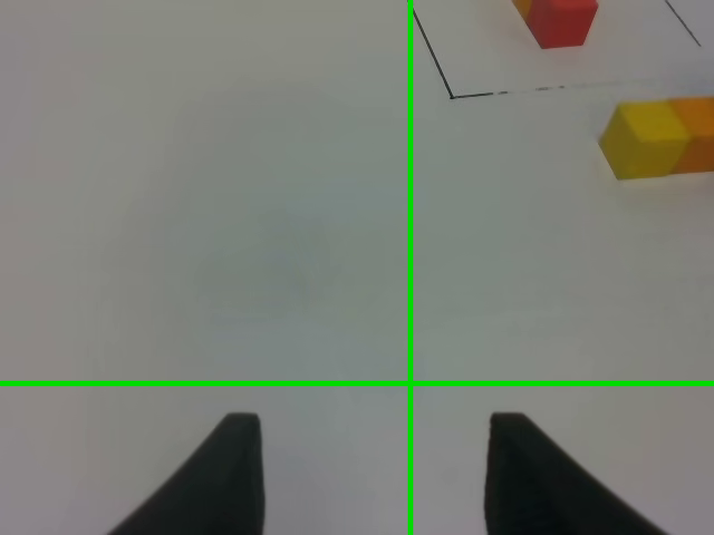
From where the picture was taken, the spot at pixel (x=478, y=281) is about 42.8 cm away.
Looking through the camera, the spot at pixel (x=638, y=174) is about 49.8 cm away.
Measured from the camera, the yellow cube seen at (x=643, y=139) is 47.6 cm away.
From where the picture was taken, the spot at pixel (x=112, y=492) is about 32.8 cm away.
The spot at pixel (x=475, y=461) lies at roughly 35.3 cm from the camera.
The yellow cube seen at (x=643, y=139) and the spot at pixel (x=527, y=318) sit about 16.6 cm from each other.
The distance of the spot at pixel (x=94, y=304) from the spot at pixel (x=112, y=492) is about 11.5 cm.
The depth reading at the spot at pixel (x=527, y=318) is 41.3 cm.
